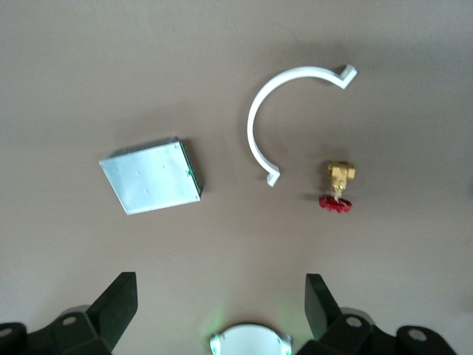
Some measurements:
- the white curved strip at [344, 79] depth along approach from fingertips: 21.8 cm
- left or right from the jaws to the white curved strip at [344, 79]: right
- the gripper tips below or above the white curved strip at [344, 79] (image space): below
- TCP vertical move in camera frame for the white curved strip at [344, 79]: up
